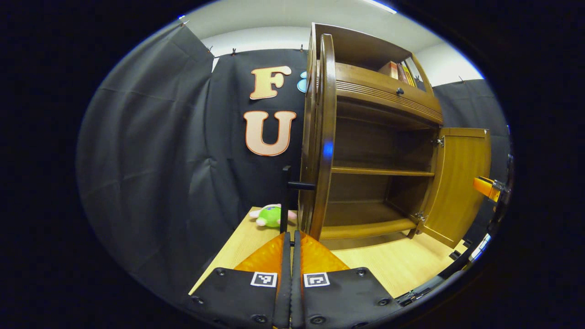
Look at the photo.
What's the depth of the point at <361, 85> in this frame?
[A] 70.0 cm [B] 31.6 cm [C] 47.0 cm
B

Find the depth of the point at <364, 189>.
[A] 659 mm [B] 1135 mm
A

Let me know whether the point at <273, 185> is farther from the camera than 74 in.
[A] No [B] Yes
A

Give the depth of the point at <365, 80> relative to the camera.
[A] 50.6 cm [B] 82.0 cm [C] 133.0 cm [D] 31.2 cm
D

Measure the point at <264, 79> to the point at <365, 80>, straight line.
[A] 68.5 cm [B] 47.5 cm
A

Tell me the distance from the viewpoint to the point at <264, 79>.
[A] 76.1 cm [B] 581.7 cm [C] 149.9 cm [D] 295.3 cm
A

